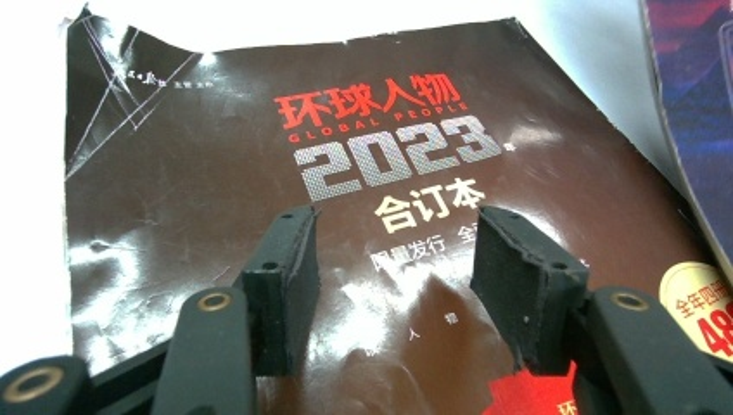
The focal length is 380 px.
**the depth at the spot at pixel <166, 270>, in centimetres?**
10.3 centimetres

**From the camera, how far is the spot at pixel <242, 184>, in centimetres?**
12.3 centimetres

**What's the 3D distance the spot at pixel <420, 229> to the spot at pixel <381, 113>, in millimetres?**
53 millimetres

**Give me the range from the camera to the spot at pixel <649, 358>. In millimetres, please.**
50 millimetres

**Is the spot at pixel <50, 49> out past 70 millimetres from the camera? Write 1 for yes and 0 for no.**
1

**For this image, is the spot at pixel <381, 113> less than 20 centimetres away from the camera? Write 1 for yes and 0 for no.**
1

